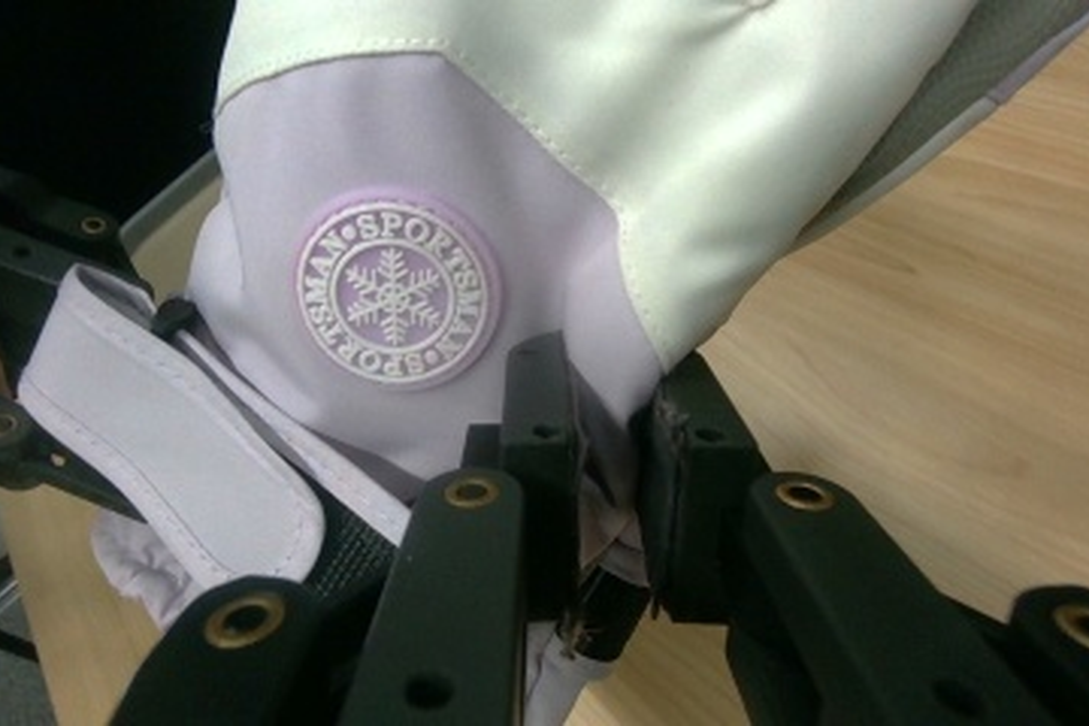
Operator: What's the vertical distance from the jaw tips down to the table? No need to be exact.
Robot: The drop is 16 centimeters.
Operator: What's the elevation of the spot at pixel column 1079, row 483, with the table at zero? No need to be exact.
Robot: It's 0 centimeters up.
